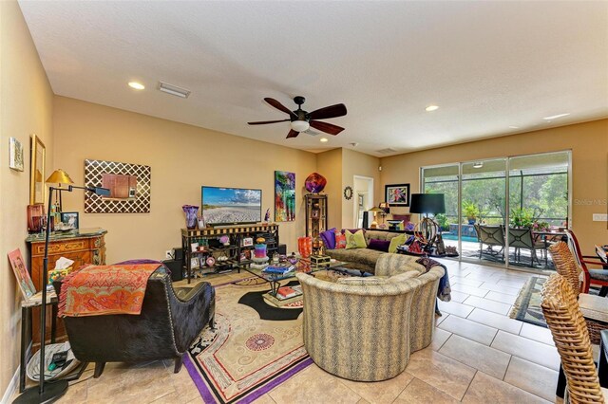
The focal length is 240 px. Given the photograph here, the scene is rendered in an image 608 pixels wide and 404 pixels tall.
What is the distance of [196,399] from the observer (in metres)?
1.72

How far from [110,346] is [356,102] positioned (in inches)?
153

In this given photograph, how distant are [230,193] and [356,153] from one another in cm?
365

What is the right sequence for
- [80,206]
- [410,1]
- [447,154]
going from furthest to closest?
[447,154] → [80,206] → [410,1]

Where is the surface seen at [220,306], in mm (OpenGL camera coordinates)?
(-1109, -1400, -3215)

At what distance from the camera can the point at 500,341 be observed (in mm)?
2461

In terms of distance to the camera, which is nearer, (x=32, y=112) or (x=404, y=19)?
(x=404, y=19)

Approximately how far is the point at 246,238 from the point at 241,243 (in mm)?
136

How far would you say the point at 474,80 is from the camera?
9.64ft

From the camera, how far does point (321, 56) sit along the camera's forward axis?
2494 mm

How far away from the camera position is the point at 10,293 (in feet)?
5.93

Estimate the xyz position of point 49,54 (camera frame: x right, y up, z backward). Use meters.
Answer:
(-2.64, 1.54, -2.51)

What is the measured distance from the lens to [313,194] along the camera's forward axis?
644 cm

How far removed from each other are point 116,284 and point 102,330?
447 mm

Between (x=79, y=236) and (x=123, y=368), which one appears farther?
(x=79, y=236)

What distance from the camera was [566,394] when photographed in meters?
1.28

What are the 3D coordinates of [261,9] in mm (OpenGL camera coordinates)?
(-331, 1514, -1888)

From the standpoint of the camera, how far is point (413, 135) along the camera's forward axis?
5223mm

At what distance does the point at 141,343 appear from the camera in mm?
1836

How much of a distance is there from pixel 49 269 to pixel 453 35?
14.6 ft

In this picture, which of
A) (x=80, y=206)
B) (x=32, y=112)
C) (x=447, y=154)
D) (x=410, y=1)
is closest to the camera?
(x=410, y=1)

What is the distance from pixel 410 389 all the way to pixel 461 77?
3.27 metres

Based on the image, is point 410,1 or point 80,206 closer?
point 410,1
